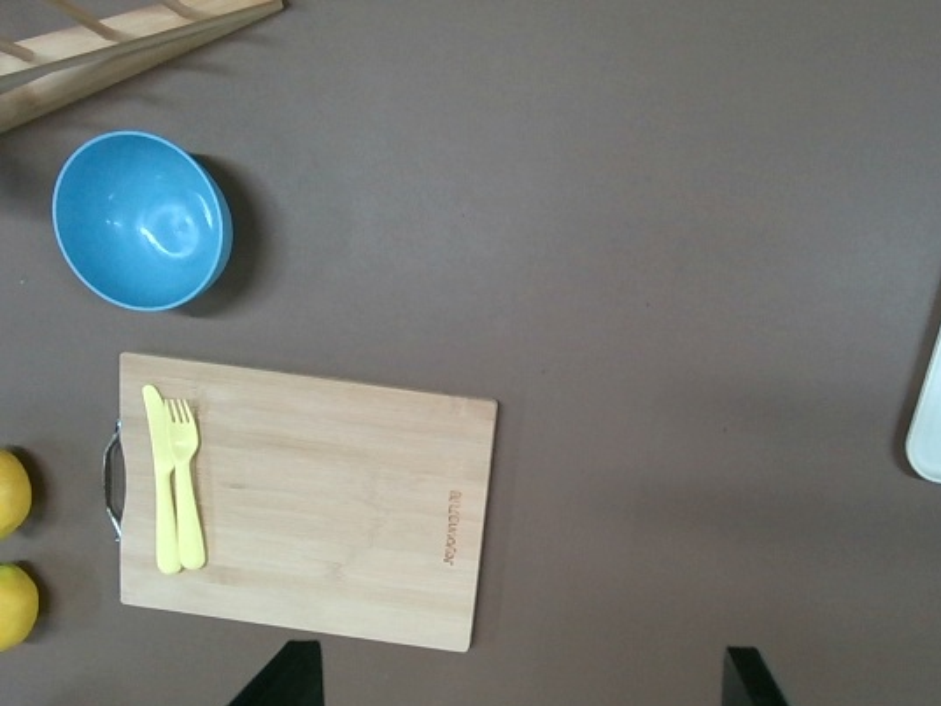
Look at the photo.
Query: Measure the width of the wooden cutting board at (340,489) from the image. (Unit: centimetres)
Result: 32.5 centimetres
